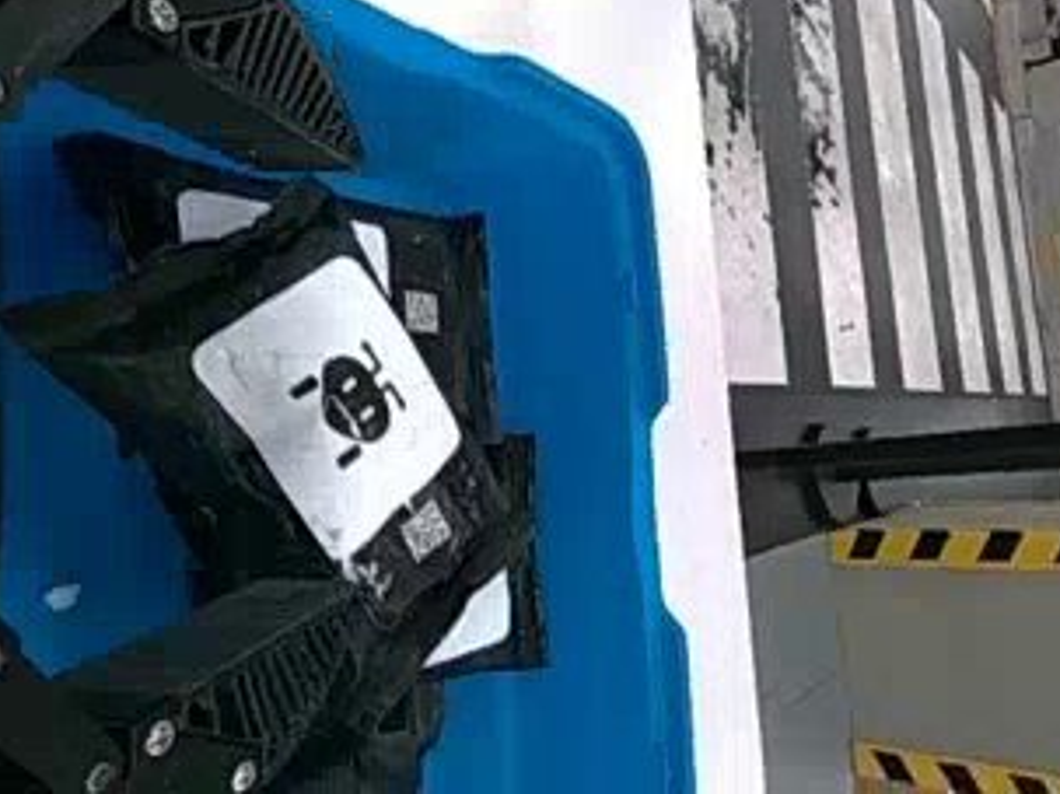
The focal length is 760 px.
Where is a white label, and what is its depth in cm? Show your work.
Pixel: (309, 369)
Edges: (266, 304), (409, 498)
Size in pixels = sqrt((409 - 266)^2 + (498 - 304)^2) = 241 px
True size: about 6.4 cm
Distance = focal length * true size / size in pixels = 760 * 6.4 / 241 = 20.2 cm
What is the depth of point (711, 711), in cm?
42.9
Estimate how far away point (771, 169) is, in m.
2.370
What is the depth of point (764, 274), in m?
2.251
